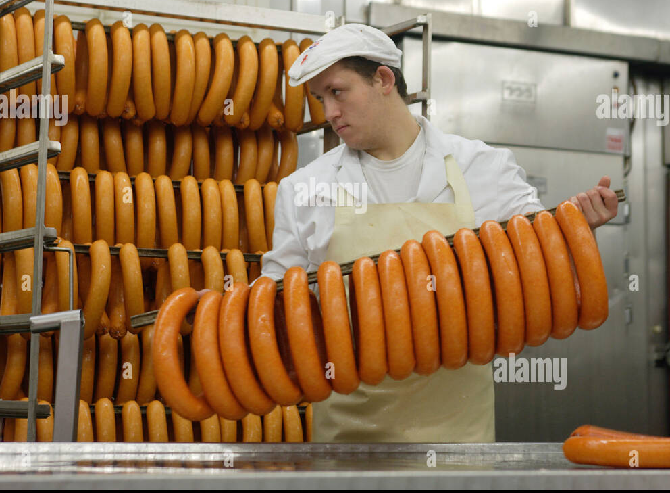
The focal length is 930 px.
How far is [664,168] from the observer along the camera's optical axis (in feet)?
15.7

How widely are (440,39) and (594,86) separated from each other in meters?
0.86

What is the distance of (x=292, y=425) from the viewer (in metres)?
3.12

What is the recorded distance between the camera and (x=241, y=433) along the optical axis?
10.2 ft

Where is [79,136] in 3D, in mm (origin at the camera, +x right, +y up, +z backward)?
(-858, 367, -3114)

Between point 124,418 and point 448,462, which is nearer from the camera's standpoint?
point 448,462

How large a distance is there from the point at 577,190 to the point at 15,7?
2.77 meters

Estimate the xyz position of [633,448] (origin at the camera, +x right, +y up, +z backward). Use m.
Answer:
(0.42, -0.28, -1.30)

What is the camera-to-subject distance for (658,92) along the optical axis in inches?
191

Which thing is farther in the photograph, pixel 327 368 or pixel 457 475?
pixel 327 368

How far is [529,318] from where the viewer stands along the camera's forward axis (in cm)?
171

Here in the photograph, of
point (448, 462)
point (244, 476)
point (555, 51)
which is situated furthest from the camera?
point (555, 51)

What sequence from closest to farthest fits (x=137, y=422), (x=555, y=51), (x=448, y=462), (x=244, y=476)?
(x=244, y=476) → (x=448, y=462) → (x=137, y=422) → (x=555, y=51)

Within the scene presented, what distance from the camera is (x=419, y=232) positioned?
2352mm

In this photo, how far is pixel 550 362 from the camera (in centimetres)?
434

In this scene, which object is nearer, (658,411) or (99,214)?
(99,214)

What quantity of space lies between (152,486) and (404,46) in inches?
140

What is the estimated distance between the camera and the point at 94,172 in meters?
3.10

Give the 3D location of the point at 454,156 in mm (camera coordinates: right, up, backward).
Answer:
(313, 236, -2436)

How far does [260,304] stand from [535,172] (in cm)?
307

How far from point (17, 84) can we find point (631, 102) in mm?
3185

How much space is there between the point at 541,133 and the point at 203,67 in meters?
2.02

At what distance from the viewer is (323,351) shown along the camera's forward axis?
1.82 m
